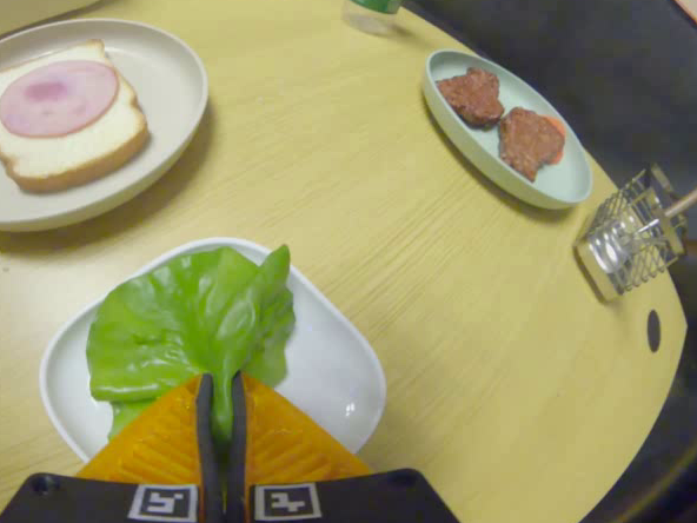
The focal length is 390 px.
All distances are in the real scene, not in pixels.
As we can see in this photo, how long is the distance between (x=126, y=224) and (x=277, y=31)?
274mm

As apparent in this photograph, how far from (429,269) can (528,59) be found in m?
0.464

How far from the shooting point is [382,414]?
0.179 meters

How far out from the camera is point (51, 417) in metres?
0.114

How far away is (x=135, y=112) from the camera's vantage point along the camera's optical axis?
7.21 inches

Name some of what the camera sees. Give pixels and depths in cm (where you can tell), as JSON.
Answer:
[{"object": "wire rack", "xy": [632, 236]}, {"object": "leafy greens", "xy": [188, 322], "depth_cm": 14.4}, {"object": "round wooden table", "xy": [324, 147], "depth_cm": 25.3}, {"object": "pale green dish", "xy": [553, 189]}, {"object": "white tray", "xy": [342, 371], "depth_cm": 18.3}]

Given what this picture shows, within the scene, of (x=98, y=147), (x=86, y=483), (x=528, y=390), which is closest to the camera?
(x=86, y=483)

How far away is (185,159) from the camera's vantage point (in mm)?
209

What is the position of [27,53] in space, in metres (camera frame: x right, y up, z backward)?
(-0.228, 0.184, -0.173)

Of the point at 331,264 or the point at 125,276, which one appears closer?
the point at 125,276

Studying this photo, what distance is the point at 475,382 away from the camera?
0.722ft

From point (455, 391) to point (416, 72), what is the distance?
0.332m

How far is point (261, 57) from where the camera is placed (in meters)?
0.280

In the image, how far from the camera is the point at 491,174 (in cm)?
28.8

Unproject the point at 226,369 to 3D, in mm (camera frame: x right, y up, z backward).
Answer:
(-42, -46, -132)

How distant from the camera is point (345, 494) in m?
0.070

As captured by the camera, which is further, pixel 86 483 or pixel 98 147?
pixel 98 147

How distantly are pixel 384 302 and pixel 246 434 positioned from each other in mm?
132
